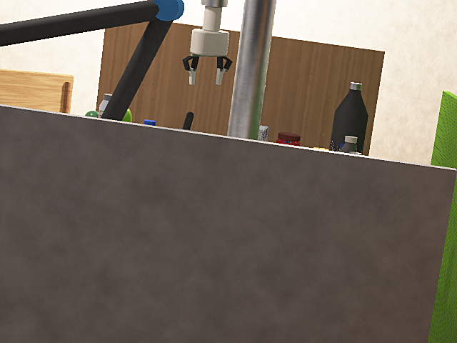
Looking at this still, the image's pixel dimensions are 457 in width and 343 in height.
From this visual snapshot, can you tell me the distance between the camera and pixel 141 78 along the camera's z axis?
7.517 ft

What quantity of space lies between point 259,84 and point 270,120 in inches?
37.88

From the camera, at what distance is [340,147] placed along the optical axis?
8.885ft

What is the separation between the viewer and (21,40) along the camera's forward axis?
2.167 meters

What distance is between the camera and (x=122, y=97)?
2.289 metres

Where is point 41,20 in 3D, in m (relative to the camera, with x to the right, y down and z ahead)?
(-0.391, -0.315, 2.174)

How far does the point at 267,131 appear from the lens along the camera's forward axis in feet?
9.219

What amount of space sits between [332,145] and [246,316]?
1.150m

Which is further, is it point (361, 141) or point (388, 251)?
point (361, 141)

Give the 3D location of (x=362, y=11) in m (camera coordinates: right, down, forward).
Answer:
(0.757, -0.903, 5.898)

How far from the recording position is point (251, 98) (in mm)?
2185

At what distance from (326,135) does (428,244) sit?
1.553 metres

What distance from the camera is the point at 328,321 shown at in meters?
1.636

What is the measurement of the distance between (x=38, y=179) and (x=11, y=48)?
3.454 meters

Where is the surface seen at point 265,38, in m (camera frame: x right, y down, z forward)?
(0.078, -0.277, 2.173)

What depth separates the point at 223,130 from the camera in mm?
3161

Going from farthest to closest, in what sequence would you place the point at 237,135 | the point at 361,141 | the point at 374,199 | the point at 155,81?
the point at 155,81 > the point at 361,141 > the point at 237,135 > the point at 374,199

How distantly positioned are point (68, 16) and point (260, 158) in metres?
0.765

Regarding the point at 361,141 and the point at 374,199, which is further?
the point at 361,141

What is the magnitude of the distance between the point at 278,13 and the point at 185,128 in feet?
9.438

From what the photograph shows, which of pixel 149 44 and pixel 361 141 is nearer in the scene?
pixel 149 44

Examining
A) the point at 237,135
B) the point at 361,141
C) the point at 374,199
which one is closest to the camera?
the point at 374,199

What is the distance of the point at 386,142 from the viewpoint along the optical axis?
618.4 cm
